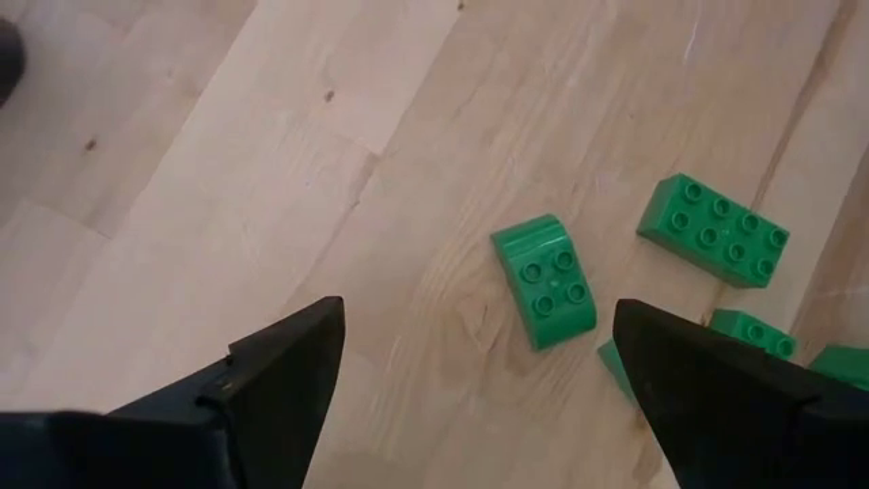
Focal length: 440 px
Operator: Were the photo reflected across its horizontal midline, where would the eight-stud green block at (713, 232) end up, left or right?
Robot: Right.
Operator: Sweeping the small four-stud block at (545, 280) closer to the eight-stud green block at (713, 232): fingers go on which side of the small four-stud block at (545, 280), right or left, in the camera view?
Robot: Left.
